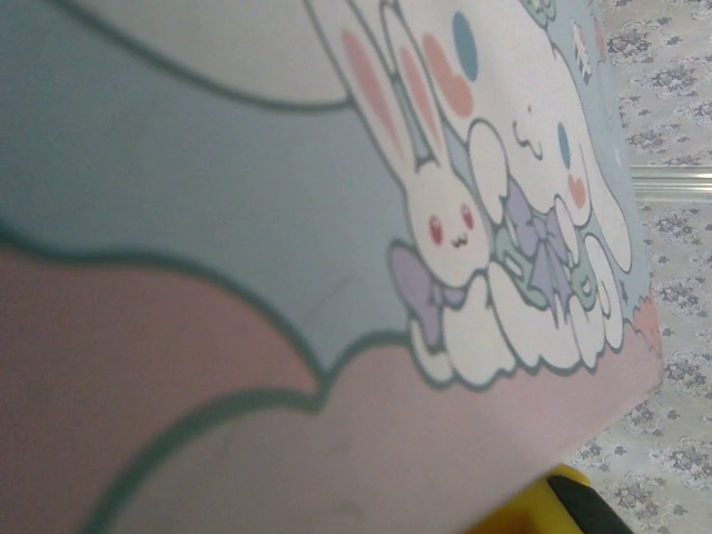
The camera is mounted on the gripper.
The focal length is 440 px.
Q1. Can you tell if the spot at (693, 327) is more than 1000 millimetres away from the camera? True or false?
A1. false

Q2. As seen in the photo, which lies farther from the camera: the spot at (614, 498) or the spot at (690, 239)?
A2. the spot at (690, 239)

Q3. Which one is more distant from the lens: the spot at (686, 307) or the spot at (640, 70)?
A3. the spot at (686, 307)

